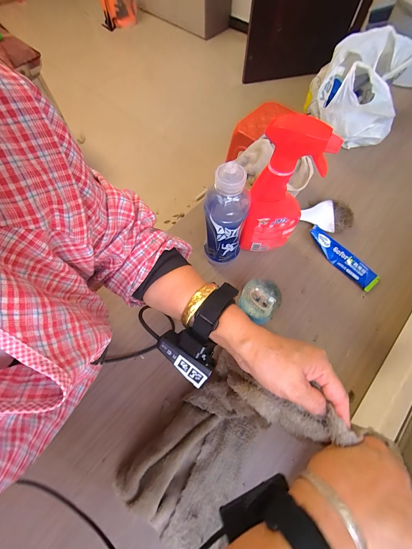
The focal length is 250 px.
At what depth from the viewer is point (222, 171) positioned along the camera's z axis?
0.307 metres

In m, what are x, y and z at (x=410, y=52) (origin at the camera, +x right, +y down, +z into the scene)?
(0.472, -0.514, 0.552)

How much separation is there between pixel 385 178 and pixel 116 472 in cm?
74.0

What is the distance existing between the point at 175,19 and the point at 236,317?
2715 mm

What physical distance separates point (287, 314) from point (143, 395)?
27.6 cm

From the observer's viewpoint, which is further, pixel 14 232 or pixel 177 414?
pixel 177 414

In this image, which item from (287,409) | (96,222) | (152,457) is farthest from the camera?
(152,457)

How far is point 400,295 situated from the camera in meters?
0.471

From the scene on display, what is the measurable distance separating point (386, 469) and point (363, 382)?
0.691 ft

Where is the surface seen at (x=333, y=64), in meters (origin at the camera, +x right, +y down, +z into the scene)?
(0.265, -0.438, 0.496)

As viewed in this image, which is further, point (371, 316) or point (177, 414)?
point (371, 316)

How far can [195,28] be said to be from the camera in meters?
1.919

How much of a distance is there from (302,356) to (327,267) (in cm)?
30.0

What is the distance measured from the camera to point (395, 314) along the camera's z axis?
0.460 m

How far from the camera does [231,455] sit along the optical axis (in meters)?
0.372

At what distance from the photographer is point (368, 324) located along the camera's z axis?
45.4cm

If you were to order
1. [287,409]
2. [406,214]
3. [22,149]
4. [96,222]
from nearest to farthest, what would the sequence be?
[22,149] → [96,222] → [287,409] → [406,214]

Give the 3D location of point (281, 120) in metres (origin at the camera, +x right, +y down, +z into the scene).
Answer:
(0.085, -0.175, 0.274)

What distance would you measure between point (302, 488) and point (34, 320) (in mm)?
247

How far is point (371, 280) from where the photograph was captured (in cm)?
47.6

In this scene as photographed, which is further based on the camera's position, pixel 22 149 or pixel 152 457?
pixel 152 457

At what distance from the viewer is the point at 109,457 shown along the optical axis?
0.386m

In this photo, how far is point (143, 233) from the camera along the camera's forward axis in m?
0.295
